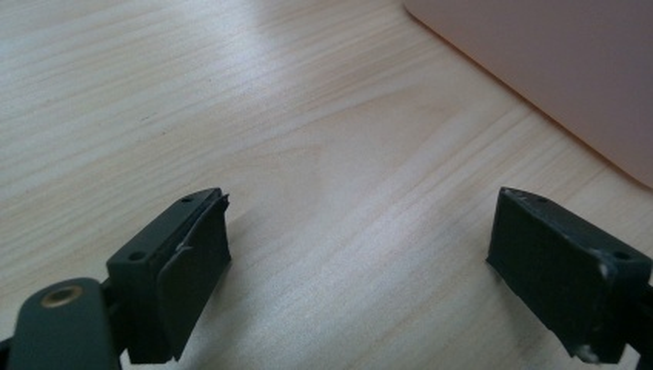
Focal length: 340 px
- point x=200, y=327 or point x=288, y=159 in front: Point x=200, y=327.
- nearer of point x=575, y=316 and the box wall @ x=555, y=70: Point x=575, y=316.
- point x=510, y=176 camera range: 12 centimeters.
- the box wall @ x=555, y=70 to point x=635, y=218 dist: 6 centimeters.
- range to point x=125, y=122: 13 centimeters.
